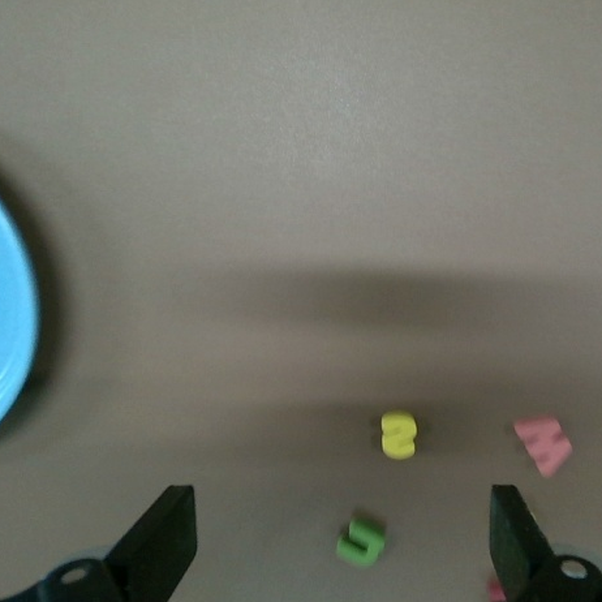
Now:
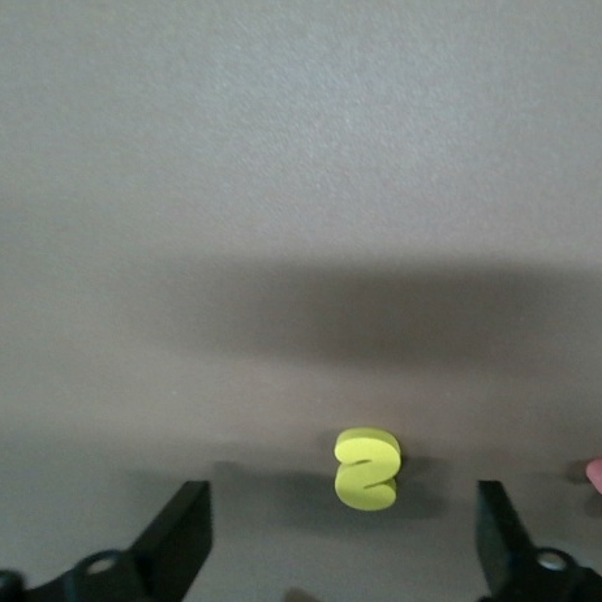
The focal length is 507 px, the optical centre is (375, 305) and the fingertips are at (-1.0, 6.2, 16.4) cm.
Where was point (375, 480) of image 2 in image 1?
[404, 442]
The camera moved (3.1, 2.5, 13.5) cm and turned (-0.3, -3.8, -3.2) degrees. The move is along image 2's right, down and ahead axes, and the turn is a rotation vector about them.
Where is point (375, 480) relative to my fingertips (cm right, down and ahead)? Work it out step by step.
In image 1: (404, 442)
Lens distortion: small
Corrected for the turn = (404, 442) rotated by (0.3, 3.8, 3.2) degrees = (430, 442)
Shift in x = 430 - 375 = 55 px
Pixels from centre = 430 - 375 = 55 px
Depth = (focal length * move right - pixels from centre * move ahead) / shift = (507 * 3.1 - 55 * 13.5) / 55 = (1571.7 - 742.5) / 55 = 829.2 / 55 = 15.1 cm
Right of the camera = (x - centre x) * depth / focal length = (375 - 375) * 15.1 / 507 = 0.0 cm
Down from the camera = (y - centre y) * depth / focal length = (480 - 305) * 15.1 / 507 = 5.2 cm
Offset = (right, down, depth) - fingertips = (0.0, 5.2, 15.1) - (-1.0, 6.2, 16.4) = (1.0, -1.0, -1.3) cm
Is that point where the fingertips would close? maybe
